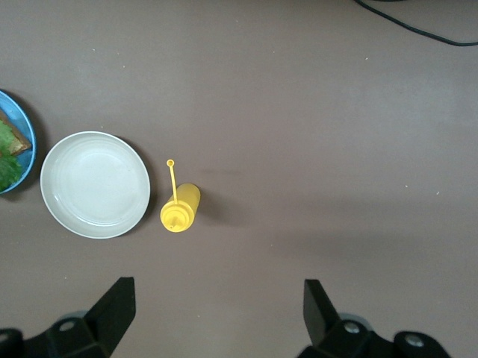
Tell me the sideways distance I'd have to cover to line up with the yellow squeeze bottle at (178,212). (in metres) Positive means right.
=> -0.076
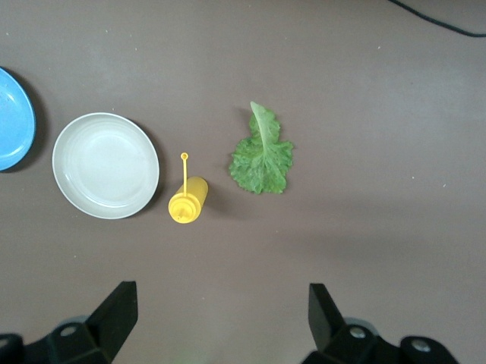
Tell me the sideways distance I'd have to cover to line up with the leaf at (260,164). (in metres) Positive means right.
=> 0.044
